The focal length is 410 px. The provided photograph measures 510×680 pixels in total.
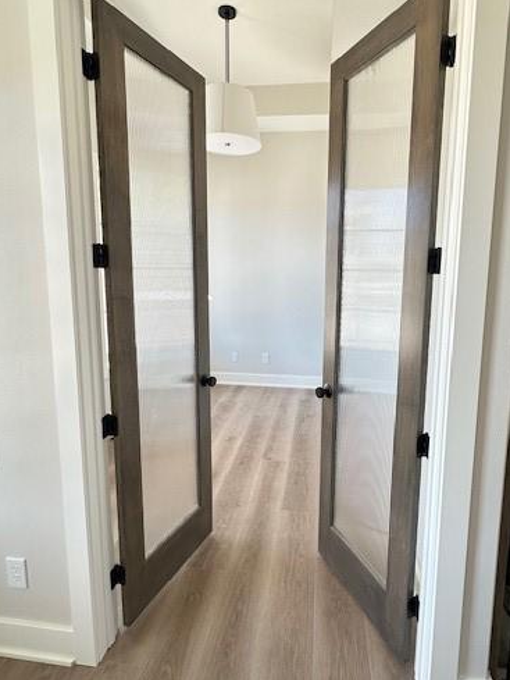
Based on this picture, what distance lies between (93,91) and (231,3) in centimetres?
186

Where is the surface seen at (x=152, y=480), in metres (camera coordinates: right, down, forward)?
(-0.44, 0.60, 1.87)

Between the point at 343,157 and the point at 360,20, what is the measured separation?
2.52 feet

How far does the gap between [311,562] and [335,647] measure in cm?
48

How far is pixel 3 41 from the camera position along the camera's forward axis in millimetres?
1304

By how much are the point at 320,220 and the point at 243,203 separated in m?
0.94

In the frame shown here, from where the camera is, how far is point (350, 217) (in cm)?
175

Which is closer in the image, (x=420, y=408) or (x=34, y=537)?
(x=420, y=408)

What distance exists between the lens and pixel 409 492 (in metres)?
1.50

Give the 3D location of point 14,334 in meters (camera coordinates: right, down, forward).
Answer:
(-0.84, -0.03, 1.51)

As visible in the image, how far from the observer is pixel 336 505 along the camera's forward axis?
2077mm

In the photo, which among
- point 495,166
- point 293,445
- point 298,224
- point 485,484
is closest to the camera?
point 495,166

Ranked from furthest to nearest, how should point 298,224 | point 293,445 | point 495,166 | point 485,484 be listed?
point 298,224 > point 293,445 > point 485,484 > point 495,166

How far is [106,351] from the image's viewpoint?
159cm

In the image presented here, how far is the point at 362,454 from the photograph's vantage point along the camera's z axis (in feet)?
6.03

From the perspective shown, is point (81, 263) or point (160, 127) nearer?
point (81, 263)

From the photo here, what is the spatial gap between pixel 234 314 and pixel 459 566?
4.02 meters

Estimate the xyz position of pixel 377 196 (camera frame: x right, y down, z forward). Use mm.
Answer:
(494, -579, 1580)

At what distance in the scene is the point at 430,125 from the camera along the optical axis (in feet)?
4.03

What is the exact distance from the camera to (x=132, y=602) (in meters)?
1.79

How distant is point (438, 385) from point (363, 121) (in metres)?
1.12

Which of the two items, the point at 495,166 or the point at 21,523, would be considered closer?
the point at 495,166

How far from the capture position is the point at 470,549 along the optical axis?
133 cm
